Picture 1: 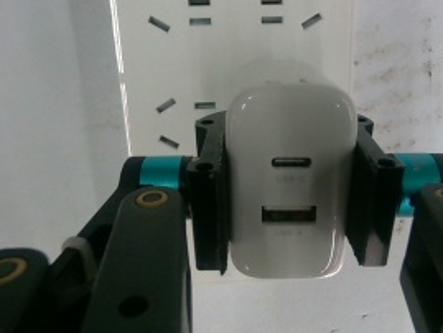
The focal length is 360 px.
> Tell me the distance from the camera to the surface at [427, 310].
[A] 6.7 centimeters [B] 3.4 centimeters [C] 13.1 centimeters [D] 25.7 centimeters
A
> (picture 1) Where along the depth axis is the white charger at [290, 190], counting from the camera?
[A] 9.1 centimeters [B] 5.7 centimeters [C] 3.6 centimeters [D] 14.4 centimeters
A
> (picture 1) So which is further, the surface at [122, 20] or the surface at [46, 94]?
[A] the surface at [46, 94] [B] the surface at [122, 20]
A
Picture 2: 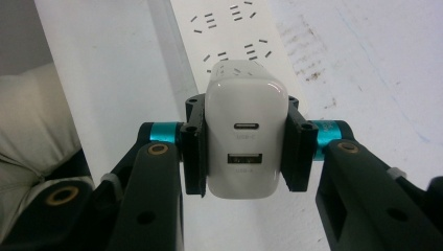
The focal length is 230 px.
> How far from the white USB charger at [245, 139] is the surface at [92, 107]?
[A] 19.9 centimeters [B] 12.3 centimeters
A
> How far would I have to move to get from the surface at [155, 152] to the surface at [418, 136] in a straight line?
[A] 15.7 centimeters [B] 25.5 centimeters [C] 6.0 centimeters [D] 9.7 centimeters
B
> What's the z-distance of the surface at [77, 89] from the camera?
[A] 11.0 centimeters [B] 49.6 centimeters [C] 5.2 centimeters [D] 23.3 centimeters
D
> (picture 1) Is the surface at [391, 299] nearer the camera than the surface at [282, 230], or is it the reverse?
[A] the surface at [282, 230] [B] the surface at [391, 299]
A
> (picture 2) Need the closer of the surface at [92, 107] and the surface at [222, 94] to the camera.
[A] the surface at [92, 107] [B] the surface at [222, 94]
B
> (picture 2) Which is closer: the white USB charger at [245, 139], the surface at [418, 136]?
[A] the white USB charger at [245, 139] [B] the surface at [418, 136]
A
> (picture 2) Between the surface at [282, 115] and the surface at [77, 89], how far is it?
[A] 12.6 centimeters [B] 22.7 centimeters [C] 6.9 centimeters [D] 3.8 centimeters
B
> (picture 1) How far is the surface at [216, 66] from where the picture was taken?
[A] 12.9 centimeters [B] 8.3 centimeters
A
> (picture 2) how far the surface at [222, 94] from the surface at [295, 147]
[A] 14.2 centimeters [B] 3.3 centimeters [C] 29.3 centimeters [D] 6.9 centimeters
B
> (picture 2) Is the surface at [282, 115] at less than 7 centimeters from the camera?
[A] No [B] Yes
A
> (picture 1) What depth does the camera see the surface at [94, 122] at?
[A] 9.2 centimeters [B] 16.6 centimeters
B
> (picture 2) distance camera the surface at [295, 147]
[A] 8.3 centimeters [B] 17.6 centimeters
A
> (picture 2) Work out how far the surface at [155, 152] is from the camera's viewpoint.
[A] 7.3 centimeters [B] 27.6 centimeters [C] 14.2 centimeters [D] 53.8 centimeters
A
